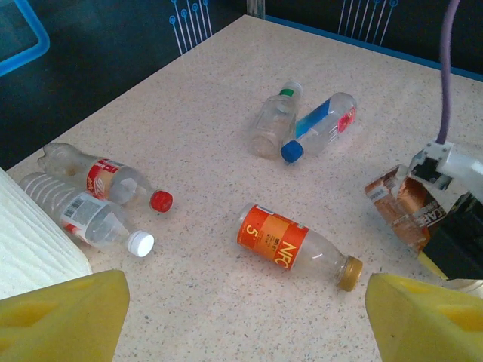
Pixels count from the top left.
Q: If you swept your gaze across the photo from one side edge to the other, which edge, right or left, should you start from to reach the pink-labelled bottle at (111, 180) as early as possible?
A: left
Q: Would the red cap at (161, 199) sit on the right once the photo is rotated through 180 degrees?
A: yes
